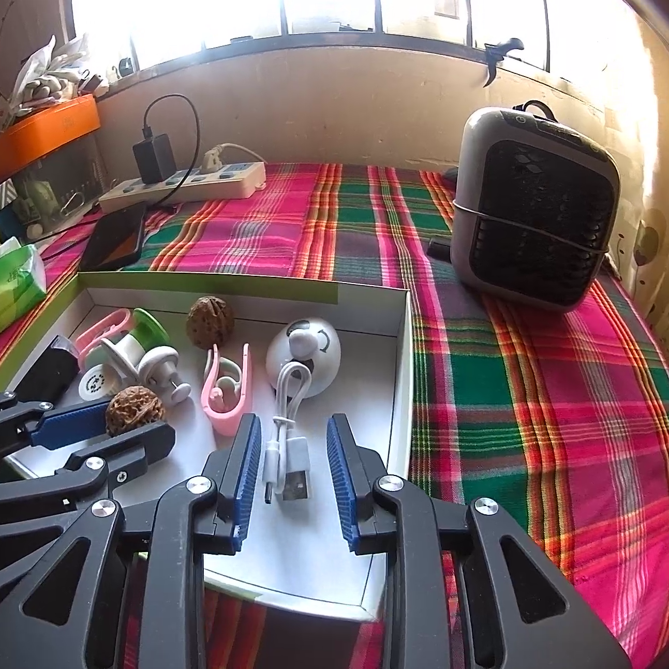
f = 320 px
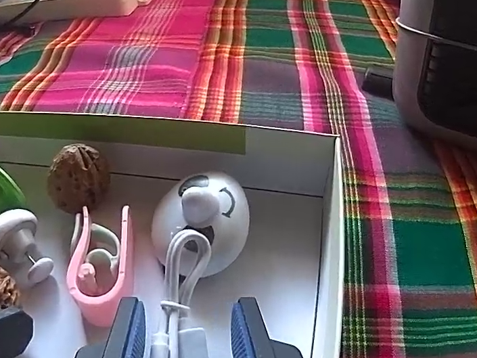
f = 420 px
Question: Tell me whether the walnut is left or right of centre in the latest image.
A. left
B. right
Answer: A.

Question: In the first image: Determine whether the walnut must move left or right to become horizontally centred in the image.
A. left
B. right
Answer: B.

